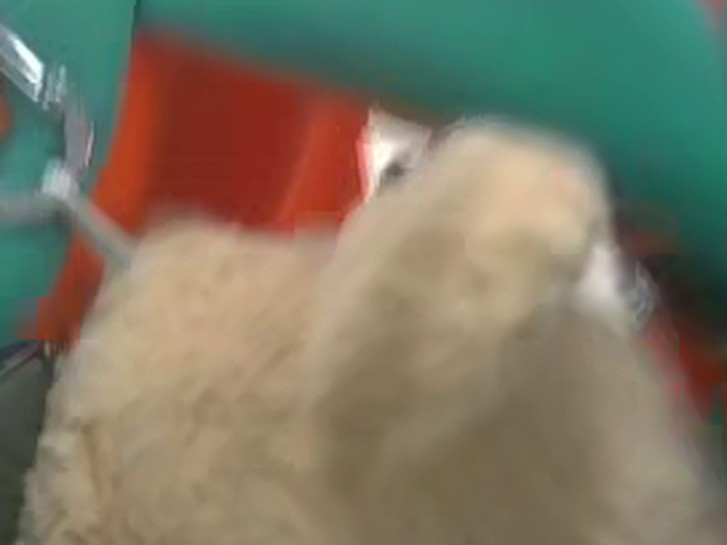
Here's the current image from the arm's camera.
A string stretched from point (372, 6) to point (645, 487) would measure 5 cm.
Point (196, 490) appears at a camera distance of 8 cm.
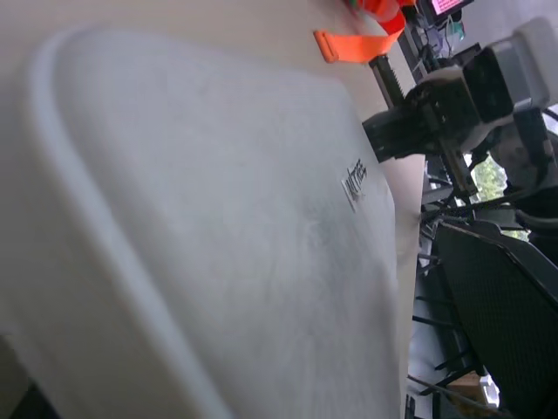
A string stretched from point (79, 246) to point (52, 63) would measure 3 cm.
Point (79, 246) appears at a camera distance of 5 cm.
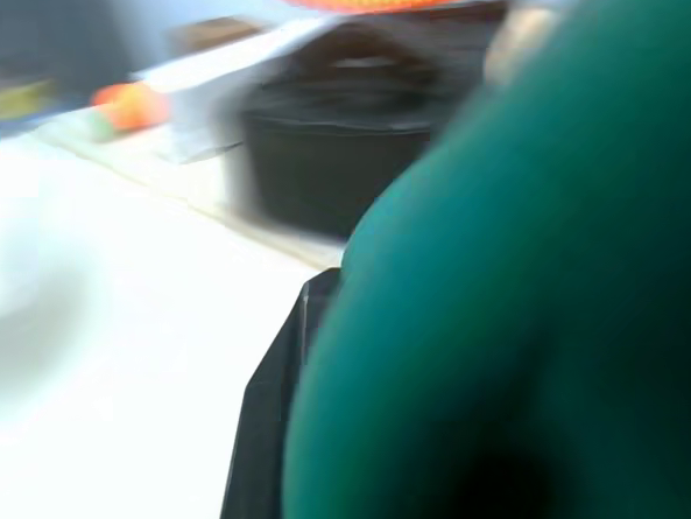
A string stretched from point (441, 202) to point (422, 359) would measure 2 cm.
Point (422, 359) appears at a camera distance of 6 cm.
